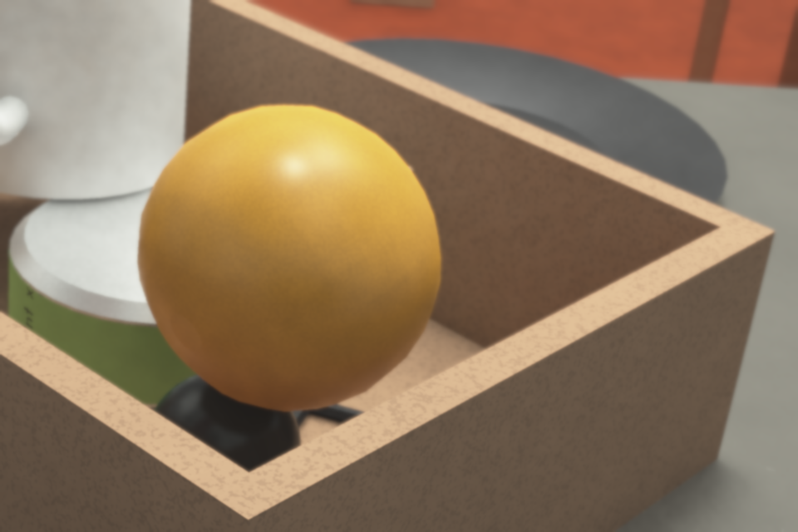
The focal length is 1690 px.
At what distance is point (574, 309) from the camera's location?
0.406 m

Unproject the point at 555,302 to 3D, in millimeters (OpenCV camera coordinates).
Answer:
(47, 11, 503)

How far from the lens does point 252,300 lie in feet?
1.220

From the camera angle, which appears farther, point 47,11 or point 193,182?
point 47,11

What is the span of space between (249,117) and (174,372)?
0.333ft

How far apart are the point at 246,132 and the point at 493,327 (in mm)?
160

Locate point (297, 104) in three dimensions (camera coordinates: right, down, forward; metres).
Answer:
(-0.033, -0.053, 0.551)

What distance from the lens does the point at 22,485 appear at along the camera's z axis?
14.49 inches

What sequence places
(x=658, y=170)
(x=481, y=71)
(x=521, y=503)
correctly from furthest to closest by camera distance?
(x=481, y=71) → (x=658, y=170) → (x=521, y=503)

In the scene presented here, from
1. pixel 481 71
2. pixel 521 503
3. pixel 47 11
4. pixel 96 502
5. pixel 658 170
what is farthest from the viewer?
pixel 481 71

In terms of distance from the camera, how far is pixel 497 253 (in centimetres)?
51.3

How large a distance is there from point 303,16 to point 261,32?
6.636 feet

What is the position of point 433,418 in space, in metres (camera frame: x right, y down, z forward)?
(0.007, 0.032, 0.357)

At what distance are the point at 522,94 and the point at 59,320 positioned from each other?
0.971ft

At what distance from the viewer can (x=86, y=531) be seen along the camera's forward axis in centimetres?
35.7

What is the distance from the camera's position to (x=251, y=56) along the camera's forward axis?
1.834ft

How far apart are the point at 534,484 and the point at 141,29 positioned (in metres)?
0.184

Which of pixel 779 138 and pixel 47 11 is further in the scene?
pixel 779 138

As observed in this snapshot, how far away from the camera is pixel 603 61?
2.533 meters

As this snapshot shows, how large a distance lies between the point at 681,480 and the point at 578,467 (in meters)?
0.067

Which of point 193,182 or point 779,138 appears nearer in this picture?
point 193,182

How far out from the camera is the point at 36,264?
47.0 centimetres

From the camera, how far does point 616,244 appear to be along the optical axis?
0.482m
